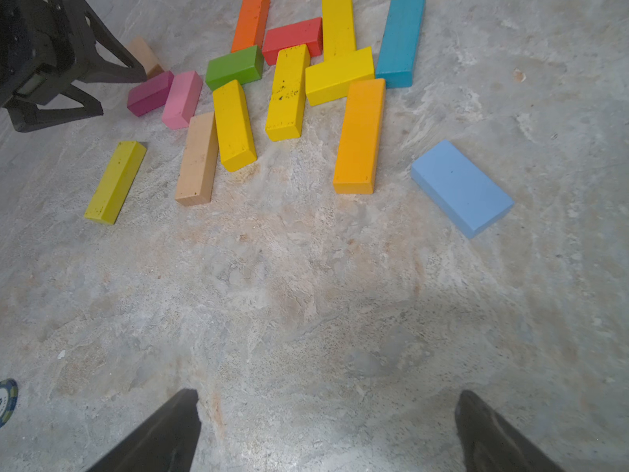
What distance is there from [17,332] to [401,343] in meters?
0.388

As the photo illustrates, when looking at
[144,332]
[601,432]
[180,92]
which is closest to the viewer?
[601,432]

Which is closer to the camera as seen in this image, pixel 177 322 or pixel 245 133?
pixel 177 322

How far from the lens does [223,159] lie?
9.87 inches

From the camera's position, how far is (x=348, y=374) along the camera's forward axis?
0.543ft

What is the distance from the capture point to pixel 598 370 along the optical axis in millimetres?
127

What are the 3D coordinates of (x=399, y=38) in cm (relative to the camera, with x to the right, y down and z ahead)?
(7.3, -15.6, 23.0)

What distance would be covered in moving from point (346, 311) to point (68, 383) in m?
0.260

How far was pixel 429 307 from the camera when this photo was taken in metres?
0.163

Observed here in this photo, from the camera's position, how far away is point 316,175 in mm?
227

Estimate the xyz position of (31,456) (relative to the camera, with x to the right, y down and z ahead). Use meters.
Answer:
(-0.241, 0.175, 0.225)

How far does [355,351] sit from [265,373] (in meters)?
0.066

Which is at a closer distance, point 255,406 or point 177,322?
point 255,406

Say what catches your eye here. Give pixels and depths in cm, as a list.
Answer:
- lime block (115, 182): 29.2 cm
- light blue block (462, 188): 16.7 cm
- long amber block (361, 135): 20.7 cm

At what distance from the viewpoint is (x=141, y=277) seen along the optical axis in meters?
0.252

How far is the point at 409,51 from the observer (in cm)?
22.1

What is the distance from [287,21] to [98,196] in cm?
27.6

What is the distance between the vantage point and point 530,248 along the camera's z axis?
0.156m
